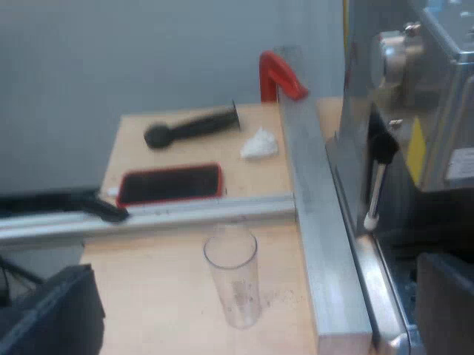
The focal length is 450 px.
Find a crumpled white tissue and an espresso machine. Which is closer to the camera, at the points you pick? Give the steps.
Crumpled white tissue: pixel (259, 144), depth ≈ 66.9 cm
Espresso machine: pixel (422, 111), depth ≈ 28.2 cm
Compare the depths: 28.2 < 66.9
Closer to the camera: espresso machine
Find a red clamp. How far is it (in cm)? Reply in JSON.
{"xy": [280, 75], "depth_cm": 70.8}
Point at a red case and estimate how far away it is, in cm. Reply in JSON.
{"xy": [170, 183], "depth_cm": 63.5}
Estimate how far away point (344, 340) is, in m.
0.427
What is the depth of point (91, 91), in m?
1.238
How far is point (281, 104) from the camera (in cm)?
69.0
